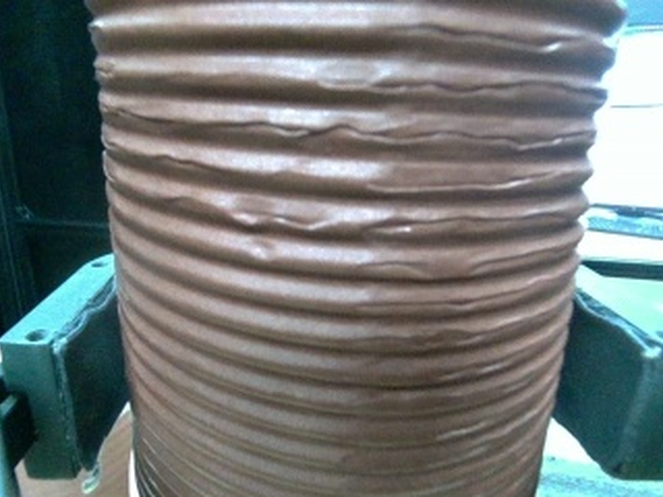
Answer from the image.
### Quick sanity check: the spot at 44,425 more than 30 millimetres out from the camera? True or false?
True.

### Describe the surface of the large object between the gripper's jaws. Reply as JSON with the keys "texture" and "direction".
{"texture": "ribbed, with some uneven wrinkles", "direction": "horizontal"}

### How far do you reckon the brown ribbed paper cup at 349,272 is from the spot at 657,48? No need to be exact. Tell me briefly.
About 1916 millimetres apart.

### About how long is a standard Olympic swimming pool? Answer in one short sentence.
An Olympic swimming pool is 50 metres long.

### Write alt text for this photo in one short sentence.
A close-up of a brown ribbed object between two dark gripper jaws.

### How far off is the brown ribbed paper cup at 349,272 from whoever took this picture? No need to be exact. Tell me briefly.
Its depth is about 51 millimetres.

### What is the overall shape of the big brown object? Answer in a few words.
Roughly cylindrical, narrowing towards the bottom

